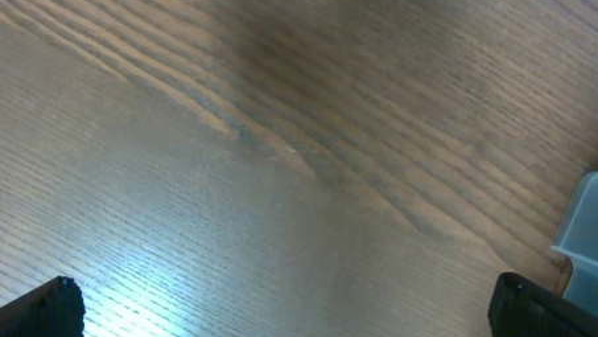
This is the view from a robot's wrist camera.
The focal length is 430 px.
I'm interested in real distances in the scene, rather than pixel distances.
<question>How far are the spot at pixel (23,227) and the spot at pixel (442,56) from each other?</question>
<answer>approx. 30.3 cm</answer>
<question>How far away from the viewer does the spot at pixel (466,5) sit?</question>
<answer>approx. 30.8 cm</answer>
<question>How distant is the spot at pixel (104,97) from the spot at pixel (269,156)?</question>
<answer>approx. 11.4 cm</answer>
